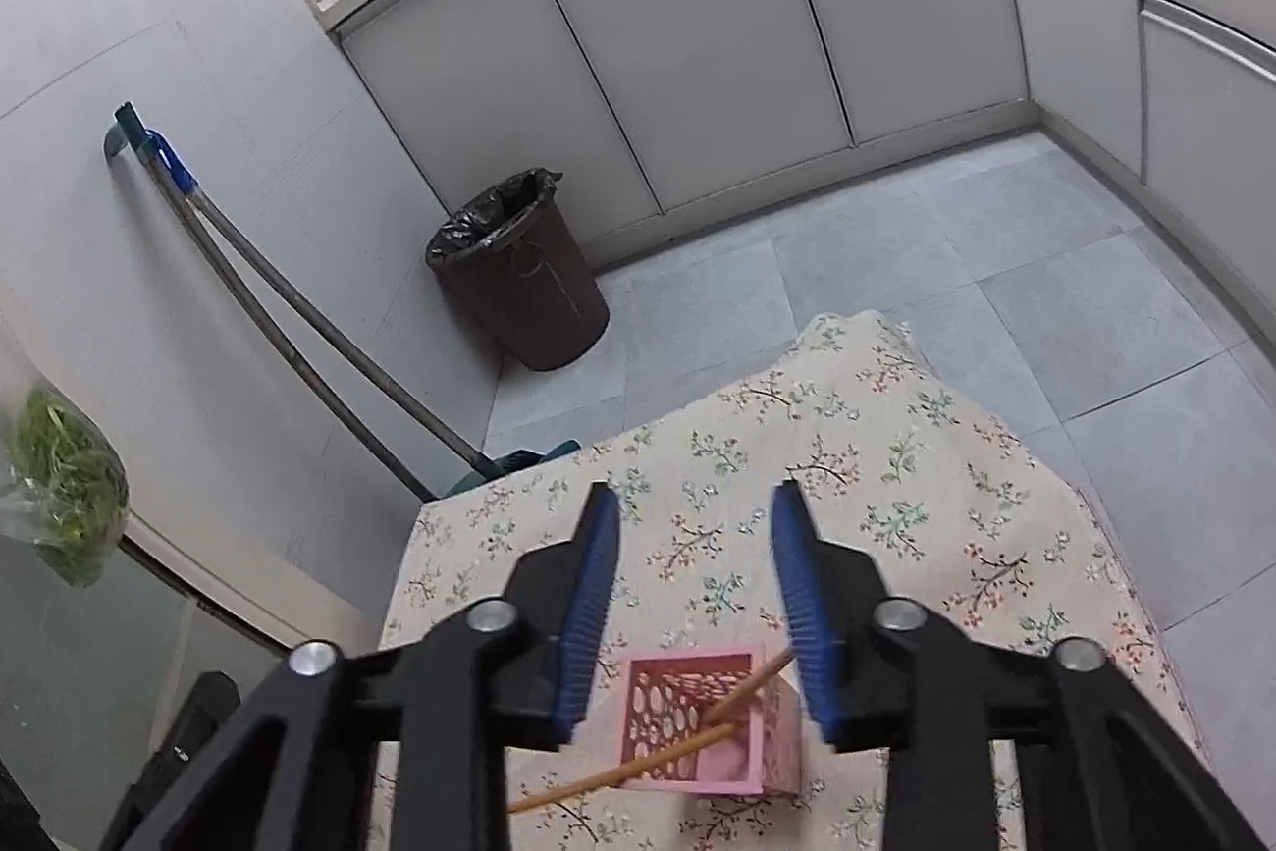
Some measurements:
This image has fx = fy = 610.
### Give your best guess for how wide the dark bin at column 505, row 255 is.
Roughly 9.5 in

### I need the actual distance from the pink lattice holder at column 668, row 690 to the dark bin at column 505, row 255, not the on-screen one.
Roughly 30.6 in

